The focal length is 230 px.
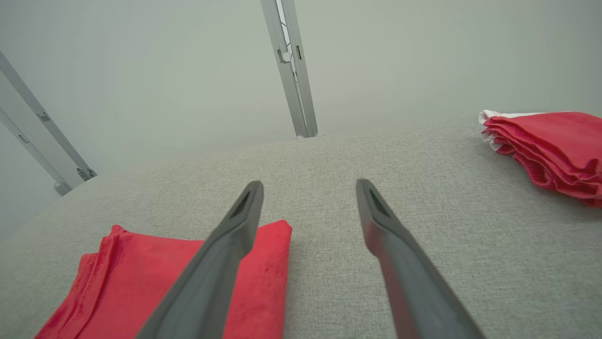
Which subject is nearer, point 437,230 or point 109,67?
point 437,230

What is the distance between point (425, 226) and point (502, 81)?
24.46 inches

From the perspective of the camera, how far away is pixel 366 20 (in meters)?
0.564

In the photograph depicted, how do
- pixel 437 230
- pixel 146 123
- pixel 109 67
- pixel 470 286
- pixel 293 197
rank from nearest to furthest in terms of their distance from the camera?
pixel 470 286
pixel 437 230
pixel 293 197
pixel 109 67
pixel 146 123

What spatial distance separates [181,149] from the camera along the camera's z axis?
87.4 centimetres

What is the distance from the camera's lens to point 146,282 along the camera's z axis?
19.0 centimetres

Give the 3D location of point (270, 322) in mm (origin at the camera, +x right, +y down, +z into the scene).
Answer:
(-21, 106, 158)

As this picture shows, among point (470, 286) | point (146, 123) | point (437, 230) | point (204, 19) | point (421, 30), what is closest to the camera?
point (470, 286)

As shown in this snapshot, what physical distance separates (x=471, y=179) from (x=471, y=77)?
0.495m

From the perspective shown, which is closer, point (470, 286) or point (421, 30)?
point (470, 286)

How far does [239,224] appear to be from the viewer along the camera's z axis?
8.0 centimetres

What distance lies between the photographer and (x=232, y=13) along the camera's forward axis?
59.4 centimetres

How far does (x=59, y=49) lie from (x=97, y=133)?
0.314m

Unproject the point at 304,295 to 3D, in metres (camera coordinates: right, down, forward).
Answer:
(0.003, 0.106, 0.191)

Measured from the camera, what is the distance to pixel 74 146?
3.134 ft

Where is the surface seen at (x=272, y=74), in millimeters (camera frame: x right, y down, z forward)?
(-81, -272, 669)

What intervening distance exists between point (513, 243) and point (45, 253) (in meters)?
0.574

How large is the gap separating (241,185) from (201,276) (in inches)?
11.21

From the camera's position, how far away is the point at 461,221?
21.5 cm

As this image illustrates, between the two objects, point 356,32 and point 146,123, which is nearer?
point 356,32

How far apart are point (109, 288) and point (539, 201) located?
0.405 m

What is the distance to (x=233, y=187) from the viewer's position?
1.118ft

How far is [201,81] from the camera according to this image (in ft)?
2.324
